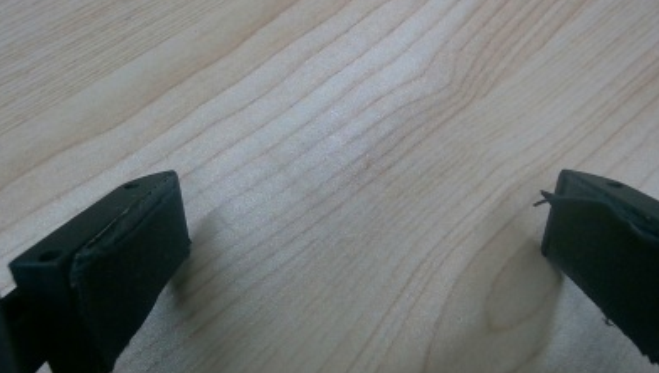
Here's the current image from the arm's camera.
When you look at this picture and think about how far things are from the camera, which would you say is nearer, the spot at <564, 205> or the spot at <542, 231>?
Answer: The spot at <564, 205>
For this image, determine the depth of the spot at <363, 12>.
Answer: 129 millimeters
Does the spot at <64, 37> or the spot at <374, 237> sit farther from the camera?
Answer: The spot at <64, 37>
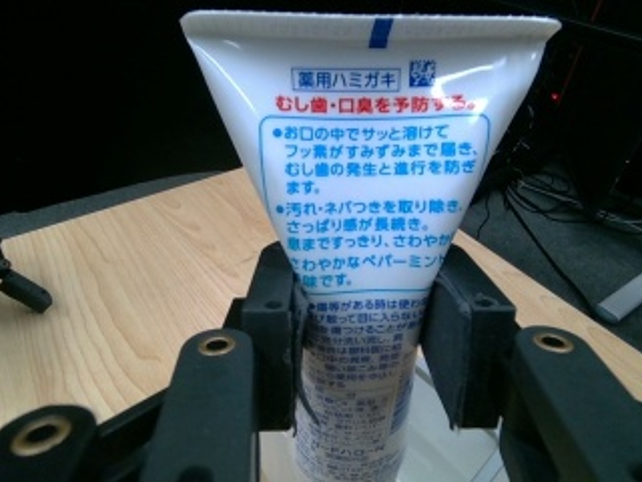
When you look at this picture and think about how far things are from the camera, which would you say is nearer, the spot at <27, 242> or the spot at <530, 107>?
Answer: The spot at <27, 242>
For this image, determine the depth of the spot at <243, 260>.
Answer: 441 millimeters
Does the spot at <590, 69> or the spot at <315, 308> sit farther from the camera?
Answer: The spot at <590, 69>
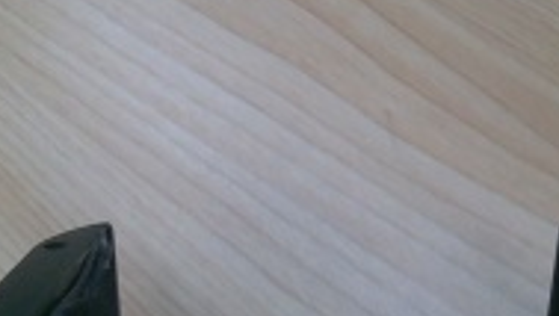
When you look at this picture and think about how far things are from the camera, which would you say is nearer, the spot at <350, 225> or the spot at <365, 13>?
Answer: The spot at <350, 225>
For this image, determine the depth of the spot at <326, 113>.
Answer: 148 millimeters
